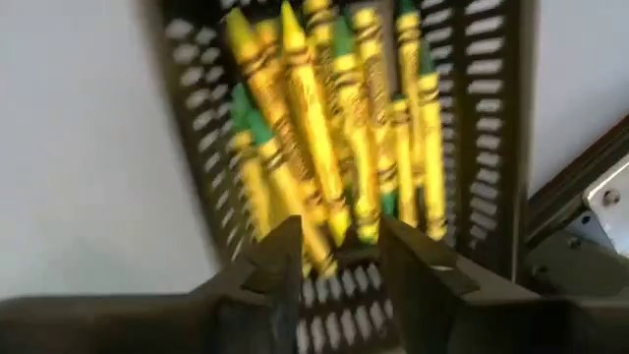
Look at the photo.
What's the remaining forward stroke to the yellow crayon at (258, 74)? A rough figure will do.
3 centimeters
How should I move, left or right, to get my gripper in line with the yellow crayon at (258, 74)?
left
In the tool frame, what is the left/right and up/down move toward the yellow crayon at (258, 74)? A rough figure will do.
left 3 centimeters, up 5 centimeters
